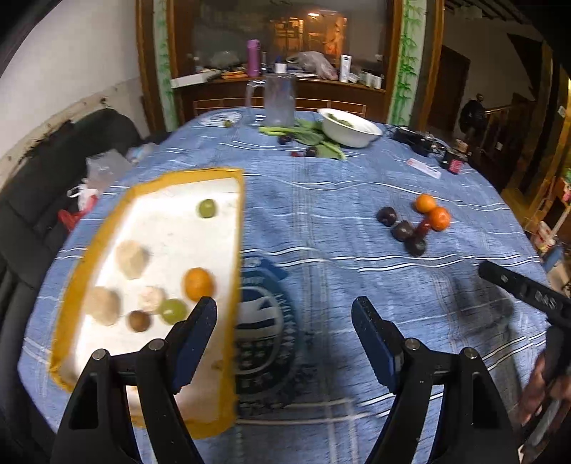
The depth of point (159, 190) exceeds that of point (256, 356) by 12.6 centimeters.
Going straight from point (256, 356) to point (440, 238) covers 28.6 centimeters.
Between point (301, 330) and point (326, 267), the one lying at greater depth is point (326, 267).
